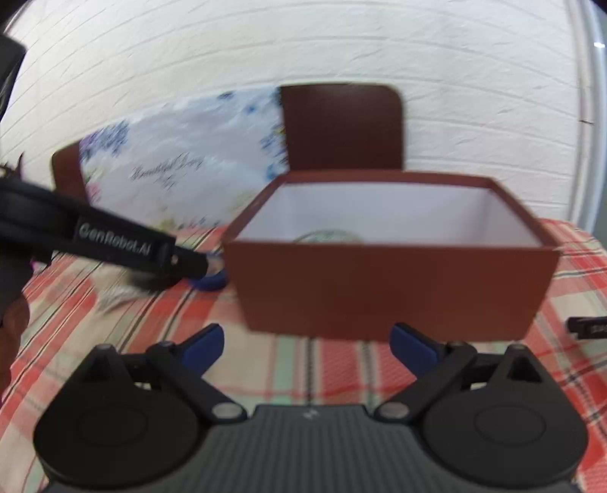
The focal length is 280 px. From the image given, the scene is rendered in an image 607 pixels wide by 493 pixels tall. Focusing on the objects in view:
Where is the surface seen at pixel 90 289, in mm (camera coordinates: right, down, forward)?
(-341, 40, 342)

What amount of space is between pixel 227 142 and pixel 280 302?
0.34m

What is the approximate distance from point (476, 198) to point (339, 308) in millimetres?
239

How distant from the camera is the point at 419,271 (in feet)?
0.61

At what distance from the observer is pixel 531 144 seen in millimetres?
410

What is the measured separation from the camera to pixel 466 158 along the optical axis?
44.8 centimetres

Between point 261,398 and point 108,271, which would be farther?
point 108,271

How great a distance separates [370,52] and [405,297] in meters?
0.42

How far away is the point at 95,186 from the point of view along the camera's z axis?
0.48 metres

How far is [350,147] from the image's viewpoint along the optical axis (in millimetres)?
438

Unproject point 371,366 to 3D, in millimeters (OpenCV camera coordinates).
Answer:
(50, 84, 217)

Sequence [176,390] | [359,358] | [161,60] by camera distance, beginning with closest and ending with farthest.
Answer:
[176,390]
[359,358]
[161,60]

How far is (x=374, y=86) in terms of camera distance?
388 millimetres

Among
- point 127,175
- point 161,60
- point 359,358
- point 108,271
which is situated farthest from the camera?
point 127,175

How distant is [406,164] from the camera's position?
0.47 meters

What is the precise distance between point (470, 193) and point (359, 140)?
20.7 cm

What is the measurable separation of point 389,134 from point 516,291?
0.34 meters

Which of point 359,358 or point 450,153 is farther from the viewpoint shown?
point 450,153

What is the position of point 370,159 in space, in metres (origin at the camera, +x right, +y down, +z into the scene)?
(0.101, -0.175, 0.445)

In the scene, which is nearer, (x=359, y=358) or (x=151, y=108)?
(x=359, y=358)

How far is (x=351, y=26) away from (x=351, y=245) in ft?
1.39

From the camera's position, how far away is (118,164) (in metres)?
0.46

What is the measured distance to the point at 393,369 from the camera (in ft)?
0.69
